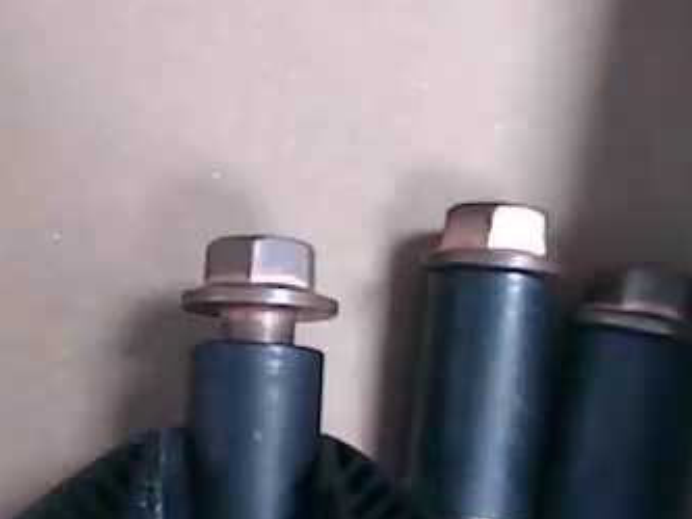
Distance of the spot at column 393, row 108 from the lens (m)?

Depth: 0.156 metres.

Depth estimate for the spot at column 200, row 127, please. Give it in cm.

That's 15.6 centimetres.

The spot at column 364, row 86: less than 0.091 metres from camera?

No.

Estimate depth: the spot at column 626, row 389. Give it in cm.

13.0 centimetres or so.

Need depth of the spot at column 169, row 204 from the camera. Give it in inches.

6.0 inches, roughly.

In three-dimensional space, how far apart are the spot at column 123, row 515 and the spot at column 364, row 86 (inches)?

approx 3.2 inches

